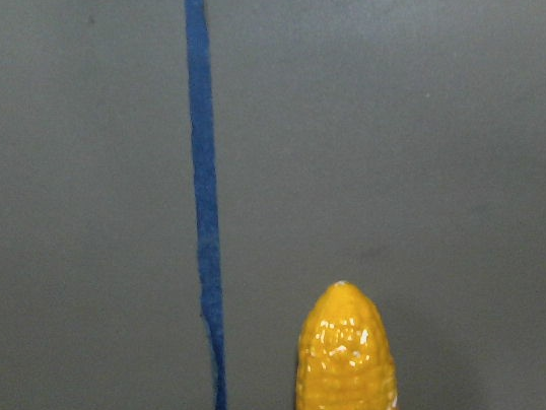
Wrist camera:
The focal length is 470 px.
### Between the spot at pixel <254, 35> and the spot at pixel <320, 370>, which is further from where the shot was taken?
spot at pixel <254, 35>

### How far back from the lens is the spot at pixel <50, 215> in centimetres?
21.1

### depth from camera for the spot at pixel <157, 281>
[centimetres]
20.8

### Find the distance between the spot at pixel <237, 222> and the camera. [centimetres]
20.3

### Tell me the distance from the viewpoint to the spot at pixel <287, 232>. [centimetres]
20.2

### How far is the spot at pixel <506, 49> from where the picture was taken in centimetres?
19.0

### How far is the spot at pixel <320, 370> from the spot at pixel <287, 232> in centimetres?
5.9

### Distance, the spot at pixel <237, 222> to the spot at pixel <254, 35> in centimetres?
8.0

